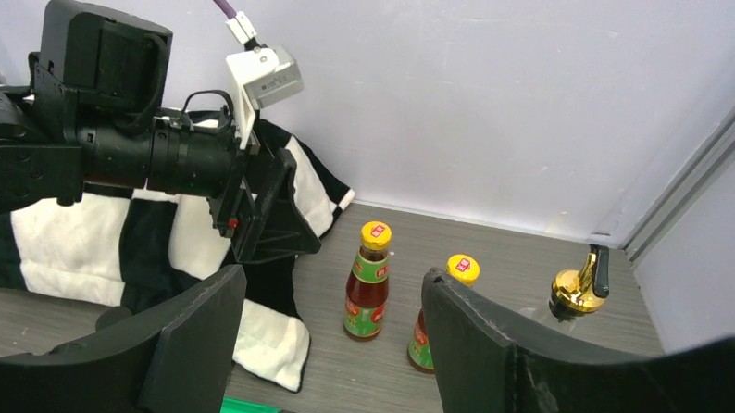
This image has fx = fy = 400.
Prompt: Teleop check — nudging the hand 3.5 cm forward, would it still be short of the gold pourer? Answer yes or no.
Response: yes

Prompt: how much do we shift the wrist sideways to center the fingers on the gold pourer
(Unit: cm) Just the number. Use signs: + is right.
Response: +17.8

